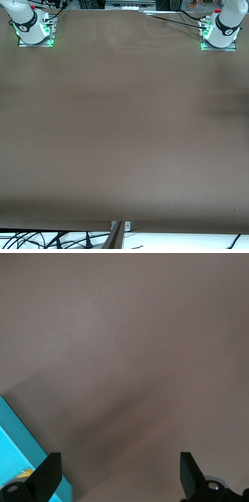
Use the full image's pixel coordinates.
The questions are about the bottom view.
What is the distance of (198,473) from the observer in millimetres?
114

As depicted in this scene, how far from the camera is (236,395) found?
23.13 inches

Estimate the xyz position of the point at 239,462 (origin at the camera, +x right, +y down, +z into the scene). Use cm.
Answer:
(36.8, 27.1, 61.7)

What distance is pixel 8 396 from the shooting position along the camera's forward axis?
0.48 metres

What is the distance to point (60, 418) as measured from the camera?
51.0 centimetres

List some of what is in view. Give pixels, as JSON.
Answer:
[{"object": "yellow car", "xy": [25, 473]}]

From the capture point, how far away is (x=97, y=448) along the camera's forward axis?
21.03 inches

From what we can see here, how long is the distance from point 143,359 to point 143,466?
30.2 cm

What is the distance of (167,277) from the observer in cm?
51.5

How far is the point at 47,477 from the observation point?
128 millimetres

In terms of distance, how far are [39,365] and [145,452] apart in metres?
0.36

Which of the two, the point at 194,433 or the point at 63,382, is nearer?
the point at 63,382

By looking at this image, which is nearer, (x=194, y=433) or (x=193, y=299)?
(x=193, y=299)

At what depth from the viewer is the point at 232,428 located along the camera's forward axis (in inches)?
23.53

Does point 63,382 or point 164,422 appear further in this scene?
point 164,422

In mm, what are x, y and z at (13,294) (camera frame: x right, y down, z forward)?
(-250, -186, 463)

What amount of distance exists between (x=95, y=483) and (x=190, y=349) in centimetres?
44.8

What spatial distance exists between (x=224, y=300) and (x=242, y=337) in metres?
0.12
